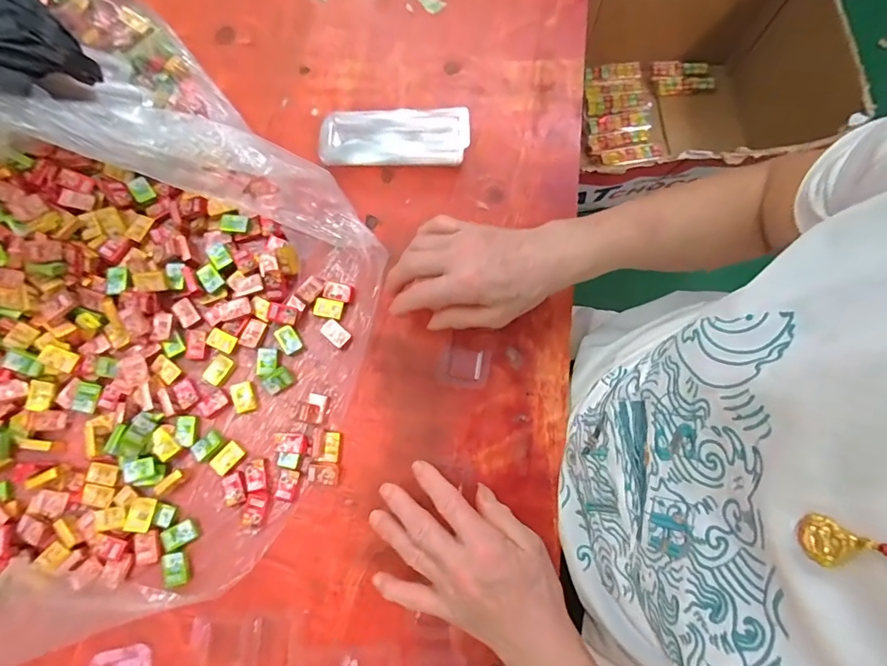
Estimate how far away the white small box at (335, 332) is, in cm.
40.8
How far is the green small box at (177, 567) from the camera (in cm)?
36.3
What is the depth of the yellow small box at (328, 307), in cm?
41.2
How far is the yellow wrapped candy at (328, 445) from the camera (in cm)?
38.6
